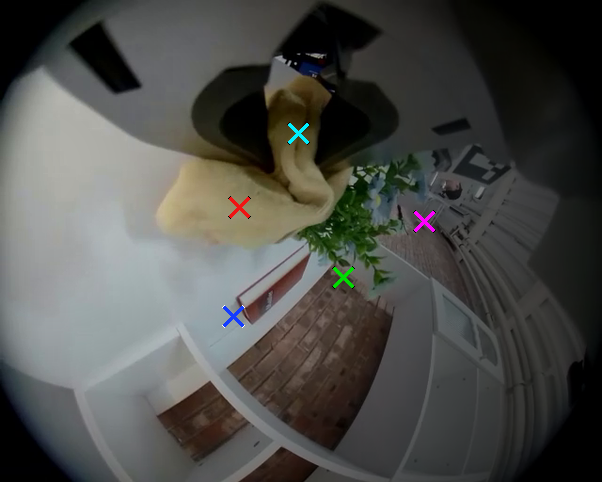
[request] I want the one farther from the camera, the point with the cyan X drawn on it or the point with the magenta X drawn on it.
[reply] The point with the magenta X drawn on it
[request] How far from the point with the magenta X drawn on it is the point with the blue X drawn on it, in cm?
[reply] About 346.5 centimeters
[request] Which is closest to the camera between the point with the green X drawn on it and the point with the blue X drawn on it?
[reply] The point with the blue X drawn on it
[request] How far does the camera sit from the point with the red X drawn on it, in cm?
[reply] About 9.1 centimeters
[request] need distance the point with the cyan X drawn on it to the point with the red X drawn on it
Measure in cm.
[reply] About 6.4 centimeters
